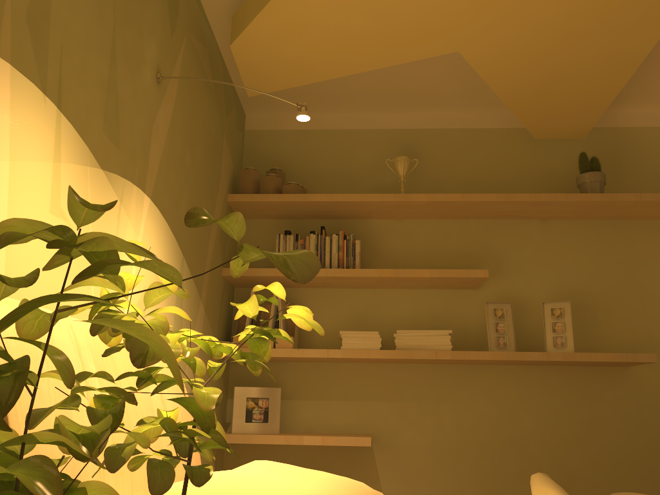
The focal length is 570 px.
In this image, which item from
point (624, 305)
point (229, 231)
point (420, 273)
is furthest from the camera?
point (624, 305)

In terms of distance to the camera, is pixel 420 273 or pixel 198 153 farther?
pixel 420 273

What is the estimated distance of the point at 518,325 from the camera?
3039 millimetres

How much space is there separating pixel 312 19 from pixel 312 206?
107cm

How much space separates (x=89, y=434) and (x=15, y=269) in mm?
888

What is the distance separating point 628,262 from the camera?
310 cm

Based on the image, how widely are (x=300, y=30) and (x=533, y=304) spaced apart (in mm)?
1858

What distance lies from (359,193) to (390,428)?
1297 millimetres

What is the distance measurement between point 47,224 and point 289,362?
273cm

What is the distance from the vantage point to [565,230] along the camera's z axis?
3164 mm

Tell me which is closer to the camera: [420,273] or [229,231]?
[229,231]

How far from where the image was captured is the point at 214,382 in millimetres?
2753

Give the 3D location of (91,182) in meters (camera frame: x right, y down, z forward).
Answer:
(-0.62, -0.17, 1.49)

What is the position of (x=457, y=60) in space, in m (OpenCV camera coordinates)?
(0.64, -0.94, 2.88)

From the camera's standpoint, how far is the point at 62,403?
0.60 metres

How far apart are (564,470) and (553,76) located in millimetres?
1899

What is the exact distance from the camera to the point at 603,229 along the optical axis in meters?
3.16

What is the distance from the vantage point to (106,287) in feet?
2.26

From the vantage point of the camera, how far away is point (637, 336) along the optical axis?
2.99 meters

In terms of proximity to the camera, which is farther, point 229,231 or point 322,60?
point 322,60

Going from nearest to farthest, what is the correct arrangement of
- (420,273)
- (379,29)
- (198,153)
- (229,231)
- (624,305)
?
(229,231) → (379,29) → (198,153) → (420,273) → (624,305)

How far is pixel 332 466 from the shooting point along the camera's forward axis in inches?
114

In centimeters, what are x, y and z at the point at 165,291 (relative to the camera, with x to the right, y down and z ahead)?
(-20, 5, 70)
